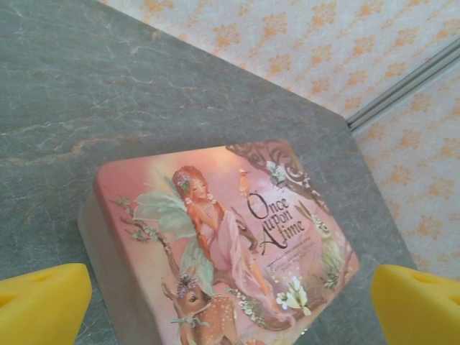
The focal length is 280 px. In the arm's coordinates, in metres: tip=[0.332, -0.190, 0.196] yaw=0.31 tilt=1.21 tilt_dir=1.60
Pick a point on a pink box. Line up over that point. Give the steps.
Pink box: pixel (223, 244)
Going straight down, the gripper lands at: (87, 342)
Error right in the picture ≈ 0.063 m
Error up in the picture ≈ 0.064 m
Picture right, in the arm's axes = (cos(yaw), sin(yaw)) = (cos(0.31), sin(0.31)) = (0.952, 0.305)
Picture up, in the arm's axes = (-sin(yaw), cos(yaw)) = (-0.305, 0.952)
Move = error right * picture right + error up * picture up = 0.063 * (0.952, 0.305) + 0.064 * (-0.305, 0.952) = (0.040, 0.080) m
Target = tip + move = (0.332, -0.190) + (0.040, 0.080) = (0.372, -0.110) m
Length of the move = sqrt(0.040^2 + 0.080^2) = 0.089 m
Lined up before moving (within 0.02 m)? 0.089 >= 0.02, so no
